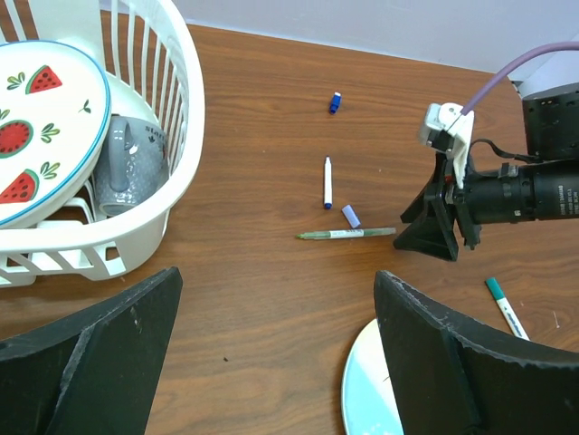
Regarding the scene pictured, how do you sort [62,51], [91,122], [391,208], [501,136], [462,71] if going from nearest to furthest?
[91,122] < [62,51] < [391,208] < [501,136] < [462,71]

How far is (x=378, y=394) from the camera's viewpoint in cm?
37.3

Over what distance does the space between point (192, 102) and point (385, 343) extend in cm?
22.5

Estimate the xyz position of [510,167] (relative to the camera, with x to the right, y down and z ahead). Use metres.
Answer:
(0.211, -0.052, 0.342)

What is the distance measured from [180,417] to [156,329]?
24.5 cm

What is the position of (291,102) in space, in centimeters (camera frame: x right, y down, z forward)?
(-0.5, -18.0, 53.9)

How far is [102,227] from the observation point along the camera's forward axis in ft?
0.676

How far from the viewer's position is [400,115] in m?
0.611

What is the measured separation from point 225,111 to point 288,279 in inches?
9.89

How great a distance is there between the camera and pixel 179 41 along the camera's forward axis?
0.298m

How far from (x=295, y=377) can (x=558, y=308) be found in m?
0.432

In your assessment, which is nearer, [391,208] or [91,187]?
[91,187]

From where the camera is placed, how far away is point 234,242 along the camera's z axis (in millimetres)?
407

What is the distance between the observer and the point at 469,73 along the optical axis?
0.756m

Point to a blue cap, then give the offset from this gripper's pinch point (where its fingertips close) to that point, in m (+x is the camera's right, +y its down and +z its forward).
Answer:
[336,102], offset (0.072, -0.209, 0.406)

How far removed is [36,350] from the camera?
67 millimetres

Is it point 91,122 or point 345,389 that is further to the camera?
point 345,389

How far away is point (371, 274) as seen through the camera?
44.7 cm
